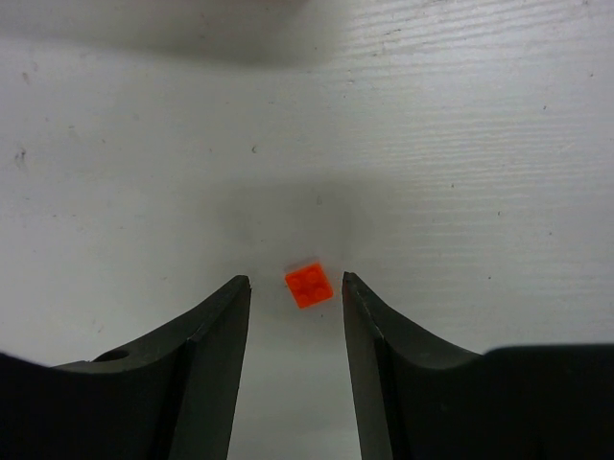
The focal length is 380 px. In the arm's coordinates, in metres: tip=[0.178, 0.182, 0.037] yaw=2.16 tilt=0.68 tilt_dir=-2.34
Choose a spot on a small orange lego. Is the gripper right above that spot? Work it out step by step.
Small orange lego: at (308, 283)
Where the gripper would land: (302, 271)
Error right in the image ≈ 0.002 m
Error up in the image ≈ -0.005 m
Image right, in the arm's axes = (cos(yaw), sin(yaw)) = (cos(2.16), sin(2.16)) = (-0.556, 0.831)
Image up, in the arm's axes = (-sin(yaw), cos(yaw)) = (-0.831, -0.556)
Move = error right × image right + error up × image up = 0.002 × (-0.556, 0.831) + (-0.005) × (-0.831, -0.556) = (0.003, 0.004) m
Goal = tip + move = (0.178, 0.182) + (0.003, 0.004) = (0.181, 0.186) m
Distance to move = √(0.003² + 0.004²) = 0.005 m
Lined up (within 0.02 m)? 0.005 < 0.02, so yes
